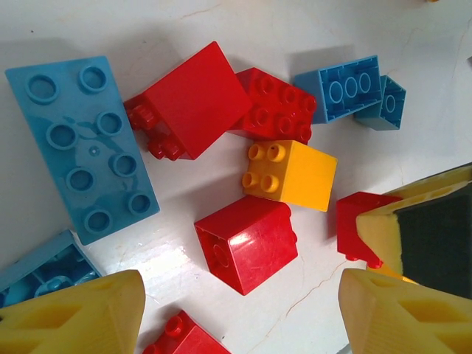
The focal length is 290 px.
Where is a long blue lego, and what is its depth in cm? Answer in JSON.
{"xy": [81, 143], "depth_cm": 10.0}
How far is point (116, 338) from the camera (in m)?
0.08
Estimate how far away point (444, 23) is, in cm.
30.2
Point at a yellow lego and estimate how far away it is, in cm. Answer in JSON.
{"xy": [292, 174], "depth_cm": 14.6}
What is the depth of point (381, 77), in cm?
20.6
